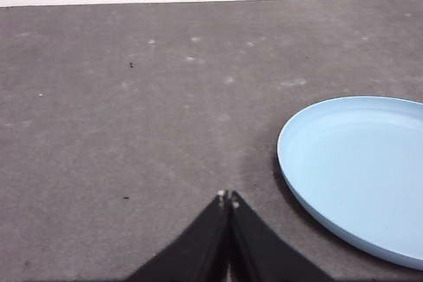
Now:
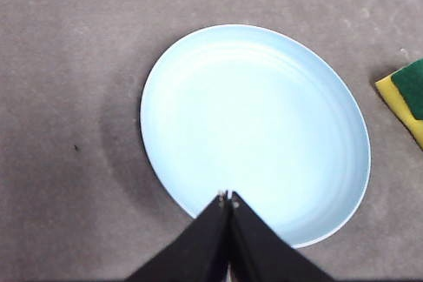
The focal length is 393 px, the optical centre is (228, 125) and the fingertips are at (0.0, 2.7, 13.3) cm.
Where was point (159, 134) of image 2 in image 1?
[297, 180]
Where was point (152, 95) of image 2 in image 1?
[285, 150]
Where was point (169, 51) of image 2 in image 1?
[295, 118]
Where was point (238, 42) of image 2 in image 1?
[362, 110]
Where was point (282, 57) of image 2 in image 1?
[413, 122]
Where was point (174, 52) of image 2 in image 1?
[299, 118]
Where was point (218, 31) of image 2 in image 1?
[341, 103]
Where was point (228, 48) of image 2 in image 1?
[352, 116]
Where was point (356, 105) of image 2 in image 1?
out of view
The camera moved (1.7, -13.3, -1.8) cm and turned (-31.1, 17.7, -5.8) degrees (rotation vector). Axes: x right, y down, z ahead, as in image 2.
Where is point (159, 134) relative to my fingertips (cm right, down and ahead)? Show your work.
Match in image 1: (297, 180)
Lens distortion: small
Corrected for the turn = (297, 180) rotated by (31.1, -17.7, 5.8) degrees = (178, -43)
Shift in y = -43 − 134 = -177 px
Pixels from centre = -43 − 125 = -168 px
Depth = (focal length × move down − pixels from centre × move ahead) ÷ shift = (393 × (-13.3) − (-168) × (-1.8)) ÷ (-177) = (-5226.9 − 302.4) ÷ (-177) = -5529.3 ÷ (-177) = 31.2 cm
Right of the camera = (x − centre x) × depth ÷ focal length = (159 − 228) × 31.2 ÷ 393 = -5.5 cm
Down from the camera = (y − centre y) × depth ÷ focal length = (134 − 125) × 31.2 ÷ 393 = 0.7 cm
From the fingertips = (right, down, depth) − fingertips = (-5.5, 0.7, 31.2) − (0.0, 2.7, 13.3) = (-5.5, -2.0, 17.9) cm
Between the fingers? no
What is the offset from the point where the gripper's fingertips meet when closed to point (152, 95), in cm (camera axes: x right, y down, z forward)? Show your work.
Match in image 1: (285, 150)
Lens distortion: small
Corrected for the turn = (285, 150) rotated by (31.1, -17.7, 5.8) degrees = (168, -81)
Shift in y = -81 − 95 = -176 px
Pixels from centre = -81 − 125 = -206 px
Depth = (focal length × move down − pixels from centre × move ahead) ÷ shift = (393 × (-13.3) − (-206) × (-1.8)) ÷ (-176) = (-5226.9 − 370.8) ÷ (-176) = -5597.7 ÷ (-176) = 31.8 cm
Right of the camera = (x − centre x) × depth ÷ focal length = (152 − 228) × 31.8 ÷ 393 = -6.1 cm
Down from the camera = (y − centre y) × depth ÷ focal length = (95 − 125) × 31.8 ÷ 393 = -2.4 cm
From the fingertips = (right, down, depth) − fingertips = (-6.1, -2.4, 31.8) − (0.0, 2.7, 13.3) = (-6.1, -5.1, 18.5) cm
Between the fingers? no
